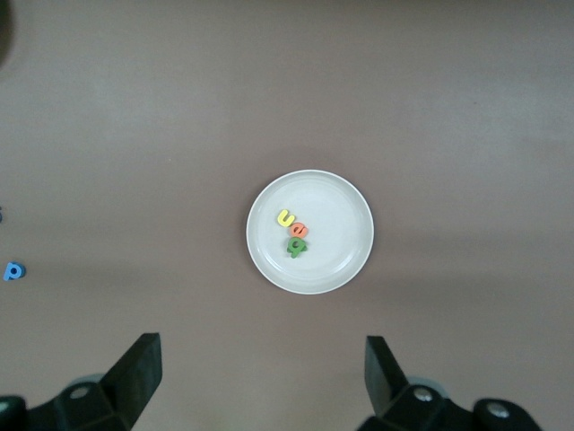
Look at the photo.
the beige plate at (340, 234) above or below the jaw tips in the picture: above
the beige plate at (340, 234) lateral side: right
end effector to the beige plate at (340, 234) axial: 40 cm
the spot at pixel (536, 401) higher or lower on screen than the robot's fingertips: lower
